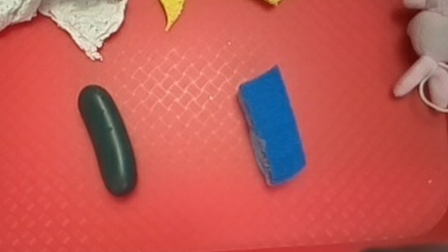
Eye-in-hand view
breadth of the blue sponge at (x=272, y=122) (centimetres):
3.2
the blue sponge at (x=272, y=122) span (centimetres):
7.0
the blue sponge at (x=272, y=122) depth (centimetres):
28.3
